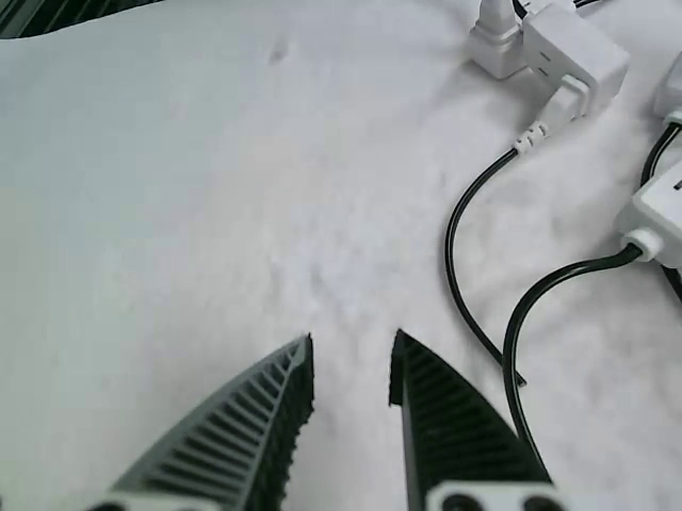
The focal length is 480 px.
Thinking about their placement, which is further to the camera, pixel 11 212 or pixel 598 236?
pixel 11 212

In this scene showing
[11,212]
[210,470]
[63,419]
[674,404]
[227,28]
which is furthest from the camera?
[227,28]

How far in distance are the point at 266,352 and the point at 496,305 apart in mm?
101

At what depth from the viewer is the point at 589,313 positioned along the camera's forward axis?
0.609 feet

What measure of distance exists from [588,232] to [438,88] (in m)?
0.121

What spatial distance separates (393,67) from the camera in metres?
0.295

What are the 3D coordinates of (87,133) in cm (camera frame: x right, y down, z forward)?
(-18.6, -9.0, 35.4)

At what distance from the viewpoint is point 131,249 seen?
27.6 centimetres

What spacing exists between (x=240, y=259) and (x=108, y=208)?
112 millimetres

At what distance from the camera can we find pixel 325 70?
12.32 inches

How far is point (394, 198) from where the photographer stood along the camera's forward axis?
242 mm

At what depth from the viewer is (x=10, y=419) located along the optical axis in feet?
0.780

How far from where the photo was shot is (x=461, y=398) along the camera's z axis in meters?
0.107

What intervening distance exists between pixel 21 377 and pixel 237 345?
0.122 m

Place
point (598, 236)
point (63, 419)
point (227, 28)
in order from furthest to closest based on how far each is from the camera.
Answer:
point (227, 28)
point (63, 419)
point (598, 236)

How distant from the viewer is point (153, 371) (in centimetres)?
22.9

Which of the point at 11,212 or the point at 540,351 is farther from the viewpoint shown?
the point at 11,212

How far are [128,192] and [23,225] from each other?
0.078 metres

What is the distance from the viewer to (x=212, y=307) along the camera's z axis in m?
0.238

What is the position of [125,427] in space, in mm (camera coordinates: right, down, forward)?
(-97, 77, 217)

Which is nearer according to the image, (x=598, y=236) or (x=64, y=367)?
(x=598, y=236)

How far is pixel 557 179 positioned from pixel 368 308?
0.105 m

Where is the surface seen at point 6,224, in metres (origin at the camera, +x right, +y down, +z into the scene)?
(-0.225, -0.021, 0.324)
